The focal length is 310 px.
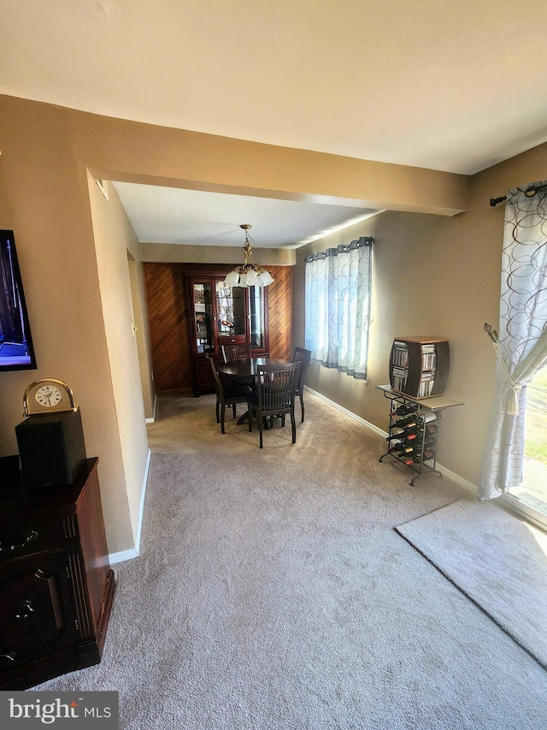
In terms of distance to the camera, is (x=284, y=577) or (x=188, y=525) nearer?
(x=284, y=577)

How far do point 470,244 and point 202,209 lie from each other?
7.76 feet

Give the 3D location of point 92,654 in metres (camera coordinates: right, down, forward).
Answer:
(-0.78, 1.24, 1.32)

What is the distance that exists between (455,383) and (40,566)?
9.43 feet

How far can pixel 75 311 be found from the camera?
1521mm

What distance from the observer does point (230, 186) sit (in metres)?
1.72

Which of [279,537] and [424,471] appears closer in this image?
[279,537]

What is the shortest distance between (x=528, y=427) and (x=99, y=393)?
9.33 feet

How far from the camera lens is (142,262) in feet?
15.1

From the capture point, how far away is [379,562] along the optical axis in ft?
5.96

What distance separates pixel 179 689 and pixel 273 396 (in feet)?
7.57

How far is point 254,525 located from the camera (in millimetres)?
2150

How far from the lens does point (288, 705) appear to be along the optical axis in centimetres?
117

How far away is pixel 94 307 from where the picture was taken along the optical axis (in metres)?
1.55

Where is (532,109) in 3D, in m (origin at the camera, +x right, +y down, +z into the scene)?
(1.27, -1.26, 1.51)

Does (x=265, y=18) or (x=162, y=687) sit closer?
(x=265, y=18)

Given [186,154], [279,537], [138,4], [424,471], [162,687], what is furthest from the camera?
[424,471]

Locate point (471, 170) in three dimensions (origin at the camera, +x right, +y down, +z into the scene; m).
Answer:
(1.43, -1.40, 2.22)

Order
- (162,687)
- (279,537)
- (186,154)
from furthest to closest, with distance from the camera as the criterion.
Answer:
(279,537) → (186,154) → (162,687)

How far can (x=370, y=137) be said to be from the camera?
5.62 feet

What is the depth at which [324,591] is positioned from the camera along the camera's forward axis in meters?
1.64

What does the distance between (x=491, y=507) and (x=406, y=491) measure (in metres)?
0.58

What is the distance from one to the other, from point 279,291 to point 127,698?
510 centimetres
